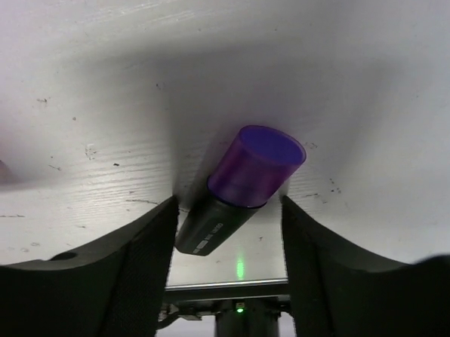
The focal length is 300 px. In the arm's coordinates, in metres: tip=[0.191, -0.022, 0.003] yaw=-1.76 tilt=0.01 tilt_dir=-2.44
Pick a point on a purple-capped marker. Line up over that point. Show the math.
Purple-capped marker: at (262, 157)
Going straight down, the gripper lands at: (229, 202)
Error right in the picture ≈ 0.012 m
Error up in the picture ≈ 0.052 m
Picture right, in the arm's axes = (cos(yaw), sin(yaw)) = (cos(-1.76), sin(-1.76)) = (-0.188, -0.982)
Picture up, in the arm's axes = (-sin(yaw), cos(yaw)) = (0.982, -0.188)
Move = error right · picture right + error up · picture up = 0.012 · (-0.188, -0.982) + 0.052 · (0.982, -0.188) = (0.049, -0.022) m
New position = tip + move = (0.191, -0.022) + (0.049, -0.022) = (0.240, -0.044) m
Distance to move = √(0.049² + (-0.022)²) = 0.054 m
Lined up before the move (within 0.02 m)? 0.054 ≥ 0.02, so no
